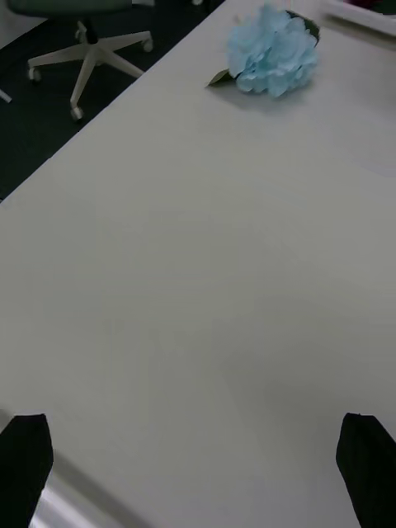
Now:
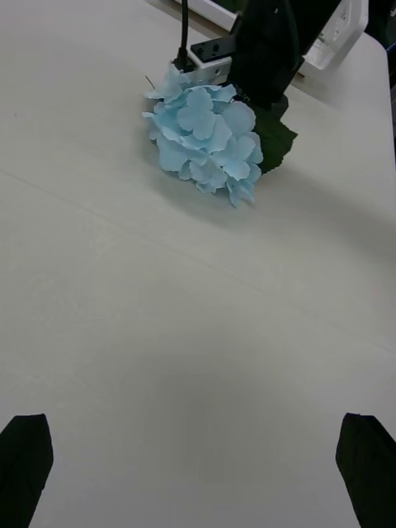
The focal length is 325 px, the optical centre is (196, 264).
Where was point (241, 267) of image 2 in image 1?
[377, 223]
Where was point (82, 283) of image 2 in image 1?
[262, 223]
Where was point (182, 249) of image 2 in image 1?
[331, 207]
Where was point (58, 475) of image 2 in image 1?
[248, 321]
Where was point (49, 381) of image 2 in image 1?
[243, 273]
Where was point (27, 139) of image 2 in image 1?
[230, 136]
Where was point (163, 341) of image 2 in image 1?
[313, 263]
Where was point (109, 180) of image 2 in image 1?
[280, 160]
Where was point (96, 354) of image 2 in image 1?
[270, 264]
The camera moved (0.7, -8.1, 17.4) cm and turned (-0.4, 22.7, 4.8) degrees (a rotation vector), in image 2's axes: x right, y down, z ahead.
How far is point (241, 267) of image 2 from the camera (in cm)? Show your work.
Match in image 1: (377, 223)
Lens distortion: small
Without the rotation = (377, 223) rotated by (0.4, -22.7, -4.8) degrees = (229, 217)
Shift in y = 217 - 267 = -50 px
Pixels from centre = 217 - 264 = -47 px
Depth = (focal length * move down - pixels from centre * move ahead) / shift = (325 * (-8.1) - (-47) * 17.4) / (-50) = (-2632.5 - (-817.8)) / (-50) = -1814.7 / (-50) = 36.3 cm
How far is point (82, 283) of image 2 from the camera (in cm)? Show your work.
Match in image 1: (262, 223)
Lens distortion: small
Without the rotation = (262, 223) rotated by (0.4, -22.7, -4.8) degrees = (128, 221)
Shift in y = 221 - 283 = -62 px
Pixels from centre = 221 - 264 = -43 px
Depth = (focal length * move down - pixels from centre * move ahead) / shift = (325 * (-8.1) - (-43) * 17.4) / (-62) = (-2632.5 - (-748.2)) / (-62) = -1884.3 / (-62) = 30.4 cm
